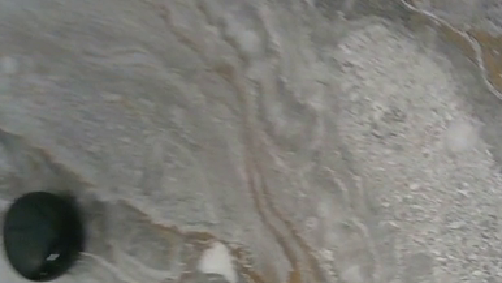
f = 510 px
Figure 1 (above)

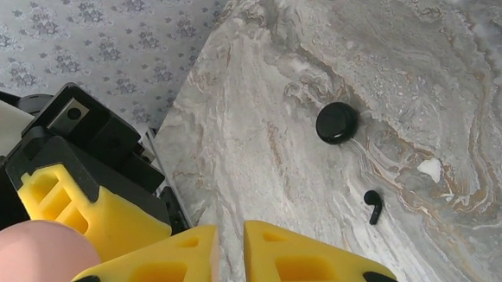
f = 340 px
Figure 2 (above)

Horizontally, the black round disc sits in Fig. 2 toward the right.
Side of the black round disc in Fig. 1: left.
